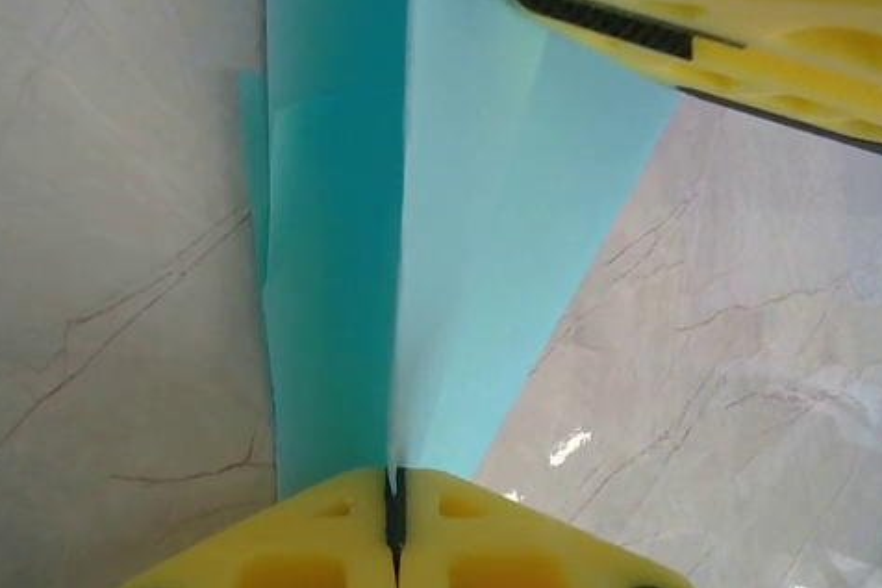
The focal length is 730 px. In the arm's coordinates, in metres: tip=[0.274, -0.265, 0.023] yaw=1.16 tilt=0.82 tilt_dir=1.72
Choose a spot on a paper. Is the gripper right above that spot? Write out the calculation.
Paper: pixel (449, 151)
Going straight down, the gripper lands at: (358, 493)
Gap right in the image ≈ 0.006 m
Gap up in the image ≈ 0.045 m
Image right, in the arm's axes = (cos(yaw), sin(yaw)) = (cos(1.16), sin(1.16)) = (0.399, 0.917)
Image up, in the arm's axes = (-sin(yaw), cos(yaw)) = (-0.917, 0.399)
Move = gap right * image right + gap up * image up = 0.006 * (0.399, 0.917) + 0.045 * (-0.917, 0.399) = (-0.039, 0.023) m
New position = tip + move = (0.274, -0.265) + (-0.039, 0.023) = (0.235, -0.242) m
Length of the move = sqrt((-0.039)^2 + 0.023^2) = 0.045 m
Lined up (within 0.02 m)? 0.045 >= 0.02, so no
